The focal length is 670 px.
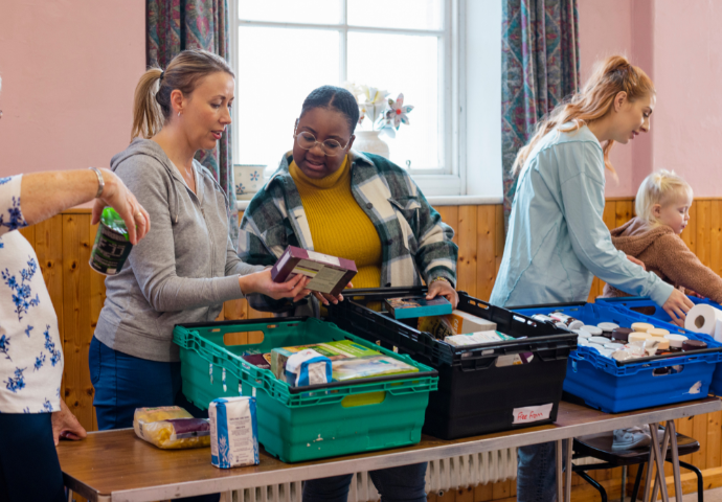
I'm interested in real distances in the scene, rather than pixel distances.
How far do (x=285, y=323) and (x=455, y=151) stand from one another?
195 centimetres

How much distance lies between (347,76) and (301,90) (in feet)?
0.80

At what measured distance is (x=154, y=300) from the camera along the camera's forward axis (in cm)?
150

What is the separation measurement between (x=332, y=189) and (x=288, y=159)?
150 millimetres

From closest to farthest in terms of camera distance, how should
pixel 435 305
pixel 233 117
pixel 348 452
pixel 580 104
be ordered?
pixel 348 452 → pixel 435 305 → pixel 580 104 → pixel 233 117

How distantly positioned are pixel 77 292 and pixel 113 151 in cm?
53

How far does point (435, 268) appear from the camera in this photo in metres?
1.88

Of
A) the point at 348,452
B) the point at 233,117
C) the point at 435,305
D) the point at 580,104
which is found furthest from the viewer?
the point at 233,117

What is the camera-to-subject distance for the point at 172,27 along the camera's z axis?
2.40 m

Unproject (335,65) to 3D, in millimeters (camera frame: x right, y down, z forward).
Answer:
(-124, -899, 3225)

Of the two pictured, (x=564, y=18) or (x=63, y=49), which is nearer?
(x=63, y=49)

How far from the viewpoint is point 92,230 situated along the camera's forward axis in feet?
7.85

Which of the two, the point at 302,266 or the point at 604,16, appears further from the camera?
the point at 604,16

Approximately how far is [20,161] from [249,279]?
1.28 metres

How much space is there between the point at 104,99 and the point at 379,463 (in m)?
1.77

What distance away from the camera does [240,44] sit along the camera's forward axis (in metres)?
3.05

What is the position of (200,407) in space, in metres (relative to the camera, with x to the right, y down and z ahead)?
(-0.37, 0.36, 1.54)

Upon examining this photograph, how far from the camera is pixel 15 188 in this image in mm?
969

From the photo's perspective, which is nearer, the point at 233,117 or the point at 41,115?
the point at 41,115

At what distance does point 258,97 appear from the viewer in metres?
3.09

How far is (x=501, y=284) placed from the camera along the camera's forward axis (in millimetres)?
2285

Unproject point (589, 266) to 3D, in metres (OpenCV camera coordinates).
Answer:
(0.70, 0.05, 2.04)

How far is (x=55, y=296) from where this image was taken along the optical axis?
238cm
